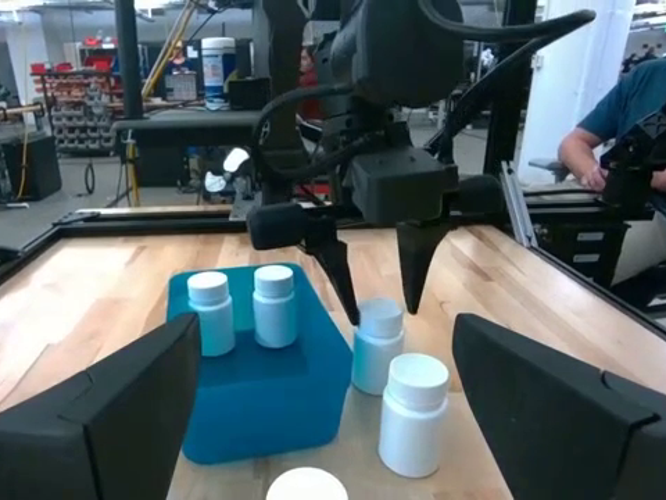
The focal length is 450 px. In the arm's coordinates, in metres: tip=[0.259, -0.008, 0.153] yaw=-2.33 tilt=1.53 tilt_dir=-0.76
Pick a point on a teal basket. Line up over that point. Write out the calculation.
Teal basket: at (271, 396)
Where the gripper would land: below the picture
Offset right in the picture ≈ -0.023 m
Offset up in the picture ≈ 0.136 m
Picture right, in the arm's axes = (cos(yaw), sin(yaw)) = (cos(-2.33), sin(-2.33)) = (-0.688, -0.725)
Picture up, in the arm's axes = (-sin(yaw), cos(yaw)) = (0.725, -0.688)
Move = offset right × picture right + offset up × picture up = -0.023 × (-0.688, -0.725) + 0.136 × (0.725, -0.688) = (0.114, -0.077) m
New position = tip + move = (0.259, -0.008) + (0.114, -0.077) = (0.373, -0.085) m
Length of the move = √(0.114² + (-0.077)²) = 0.138 m
Lined up before moving (within 0.02 m)? 0.138 ≥ 0.02, so no
